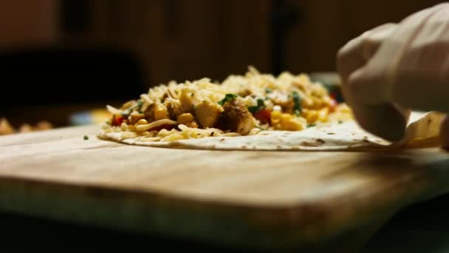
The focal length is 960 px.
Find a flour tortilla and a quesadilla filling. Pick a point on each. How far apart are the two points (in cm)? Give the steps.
Flour tortilla: pixel (308, 138), depth: about 70.7 cm
Quesadilla filling: pixel (225, 109), depth: about 76.4 cm
Offset in the image plane: about 6.5 cm
Depth offset = 76.4 - 70.7 = 5.7 cm
Straight-line distance = sqrt(offset in the image plane^2 + depth offset^2) = sqrt(6.5^2 + 5.7^2) = 8.6 cm
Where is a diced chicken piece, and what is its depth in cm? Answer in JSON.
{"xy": [238, 117], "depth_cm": 75.6}
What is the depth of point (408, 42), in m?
0.599
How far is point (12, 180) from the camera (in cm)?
60.6
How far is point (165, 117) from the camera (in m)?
0.770
